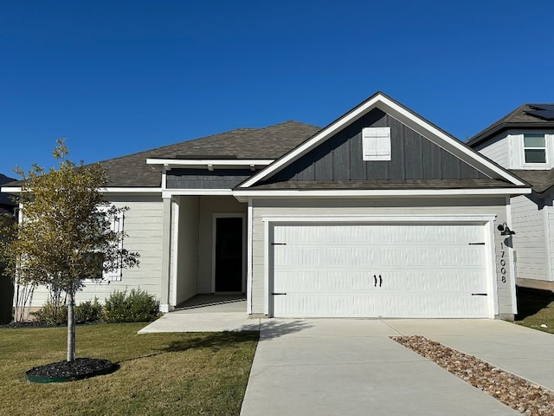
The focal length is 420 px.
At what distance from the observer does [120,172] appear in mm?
12336

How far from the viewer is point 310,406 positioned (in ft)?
14.4

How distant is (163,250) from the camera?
35.6ft

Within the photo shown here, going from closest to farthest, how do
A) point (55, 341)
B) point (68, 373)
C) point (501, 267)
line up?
point (68, 373), point (55, 341), point (501, 267)

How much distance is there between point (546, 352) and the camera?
659 centimetres

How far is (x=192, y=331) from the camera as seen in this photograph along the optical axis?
27.6ft

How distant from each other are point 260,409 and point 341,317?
5.60m

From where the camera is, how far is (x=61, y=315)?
10109mm

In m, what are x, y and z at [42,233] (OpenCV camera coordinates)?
(-3.14, 0.34, 5.63)

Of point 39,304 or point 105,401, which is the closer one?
point 105,401

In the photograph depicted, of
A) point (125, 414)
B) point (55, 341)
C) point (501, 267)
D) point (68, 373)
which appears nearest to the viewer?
point (125, 414)

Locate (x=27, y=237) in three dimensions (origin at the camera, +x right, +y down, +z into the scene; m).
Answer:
(-3.34, 0.39, 5.60)

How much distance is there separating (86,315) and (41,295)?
1.77m

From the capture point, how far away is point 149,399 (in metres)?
4.68

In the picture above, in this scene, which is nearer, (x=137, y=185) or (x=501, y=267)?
(x=501, y=267)

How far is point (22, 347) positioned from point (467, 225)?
31.3ft

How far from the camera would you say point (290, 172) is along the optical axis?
33.4 feet

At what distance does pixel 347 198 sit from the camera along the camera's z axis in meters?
9.90

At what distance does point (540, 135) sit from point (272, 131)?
10487 mm

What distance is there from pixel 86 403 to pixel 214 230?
367 inches

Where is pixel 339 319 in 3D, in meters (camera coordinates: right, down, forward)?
(1.44, 2.54, 9.59)

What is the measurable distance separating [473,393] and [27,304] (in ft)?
35.7
